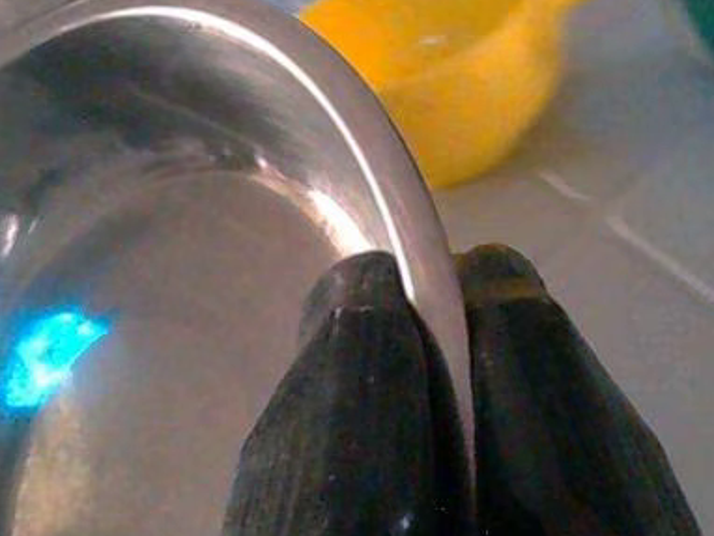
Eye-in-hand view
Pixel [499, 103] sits 0.215 meters from the camera.
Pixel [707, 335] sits 0.165 meters from the camera.
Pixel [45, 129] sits 0.156 meters from the camera.
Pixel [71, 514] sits 0.157 meters from the camera.
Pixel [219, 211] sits 0.148 meters from the camera.
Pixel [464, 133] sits 0.218 meters from the camera.
